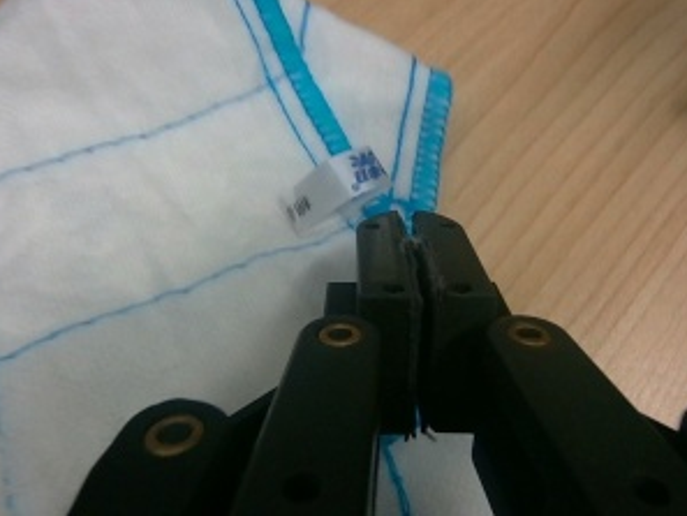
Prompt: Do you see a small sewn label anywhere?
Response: Yes

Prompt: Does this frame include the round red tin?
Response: No

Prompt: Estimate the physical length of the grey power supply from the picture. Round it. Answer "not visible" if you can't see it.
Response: not visible

